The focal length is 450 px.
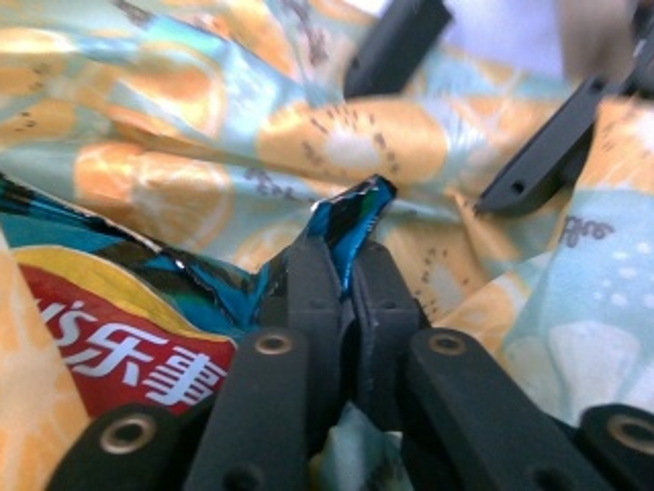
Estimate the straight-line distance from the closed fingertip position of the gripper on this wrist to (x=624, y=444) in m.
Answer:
0.071

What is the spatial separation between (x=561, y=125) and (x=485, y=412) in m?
0.066

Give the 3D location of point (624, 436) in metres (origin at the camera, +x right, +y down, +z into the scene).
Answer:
(0.036, 0.023, 0.056)

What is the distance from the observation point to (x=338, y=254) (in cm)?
10.3

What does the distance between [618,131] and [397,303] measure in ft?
0.229

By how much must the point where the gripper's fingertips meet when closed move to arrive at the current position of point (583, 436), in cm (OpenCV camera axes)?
(3.1, 1.6, -5.7)

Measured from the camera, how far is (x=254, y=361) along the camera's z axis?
65mm

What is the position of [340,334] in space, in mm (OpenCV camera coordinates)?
(2, 16, 81)

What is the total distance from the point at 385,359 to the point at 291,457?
33mm

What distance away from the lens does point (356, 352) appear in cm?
8.4

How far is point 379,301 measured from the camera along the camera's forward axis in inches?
3.18

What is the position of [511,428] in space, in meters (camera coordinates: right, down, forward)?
(0.021, 0.021, 0.053)

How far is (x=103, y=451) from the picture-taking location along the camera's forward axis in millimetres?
50

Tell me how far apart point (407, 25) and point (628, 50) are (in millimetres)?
127

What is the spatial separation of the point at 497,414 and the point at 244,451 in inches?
1.21

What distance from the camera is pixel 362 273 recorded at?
9.2 centimetres

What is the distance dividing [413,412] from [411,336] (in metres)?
0.012

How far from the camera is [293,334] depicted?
0.235 ft

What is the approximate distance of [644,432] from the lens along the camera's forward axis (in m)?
0.057

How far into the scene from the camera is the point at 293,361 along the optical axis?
2.57 inches
